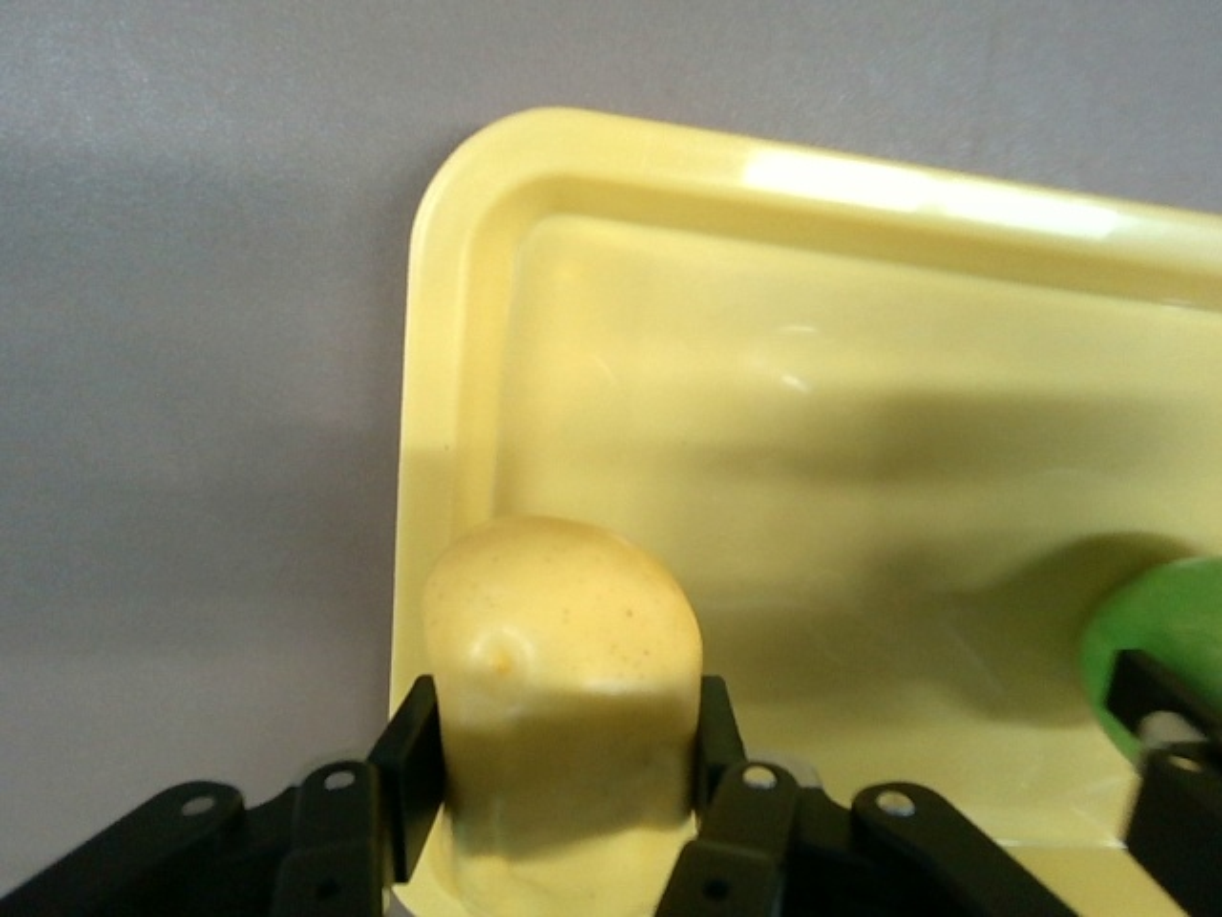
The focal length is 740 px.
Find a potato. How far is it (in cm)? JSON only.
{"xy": [560, 631], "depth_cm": 12.0}
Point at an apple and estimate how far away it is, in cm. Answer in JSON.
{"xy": [1146, 639], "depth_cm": 22.8}
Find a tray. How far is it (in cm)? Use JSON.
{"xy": [860, 383], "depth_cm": 22.7}
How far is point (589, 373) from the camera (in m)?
0.219
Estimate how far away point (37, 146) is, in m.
0.190
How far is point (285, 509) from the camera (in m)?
0.229
